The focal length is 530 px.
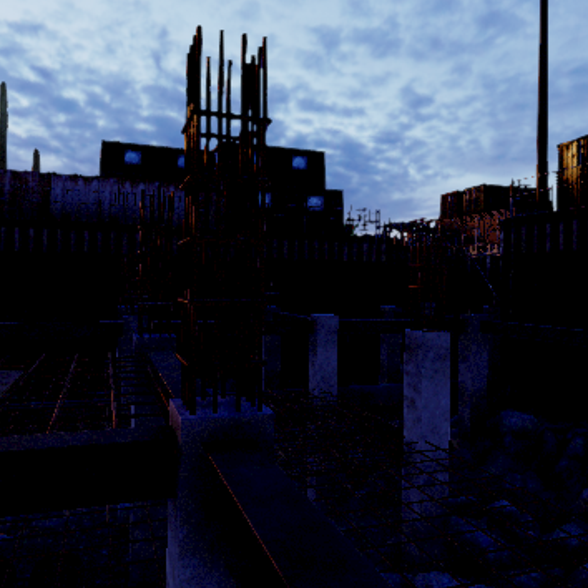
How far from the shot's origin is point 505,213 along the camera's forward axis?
3463 centimetres

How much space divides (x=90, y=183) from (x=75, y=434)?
2240 centimetres

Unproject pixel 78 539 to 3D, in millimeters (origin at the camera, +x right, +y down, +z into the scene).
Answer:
(-4322, 4910, 10801)

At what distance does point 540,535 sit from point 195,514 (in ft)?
32.9

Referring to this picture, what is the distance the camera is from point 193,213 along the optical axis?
11.0 feet

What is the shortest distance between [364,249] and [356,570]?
2404cm

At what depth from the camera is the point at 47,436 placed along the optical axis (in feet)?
11.1

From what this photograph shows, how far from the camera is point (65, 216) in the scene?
2347 centimetres

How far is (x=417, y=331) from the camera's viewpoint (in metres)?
9.88

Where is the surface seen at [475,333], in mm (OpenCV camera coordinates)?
(5492, 1161, 16122)

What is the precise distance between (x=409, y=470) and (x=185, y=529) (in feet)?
24.8

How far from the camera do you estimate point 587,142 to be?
1703 cm

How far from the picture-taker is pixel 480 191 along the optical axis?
39.3 meters

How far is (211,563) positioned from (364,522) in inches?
399

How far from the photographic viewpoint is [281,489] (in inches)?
102

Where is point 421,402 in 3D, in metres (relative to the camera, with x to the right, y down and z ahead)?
(2.31, 1.96, 9.72)

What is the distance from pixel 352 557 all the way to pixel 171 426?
2.02m

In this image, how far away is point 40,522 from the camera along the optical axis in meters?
11.6
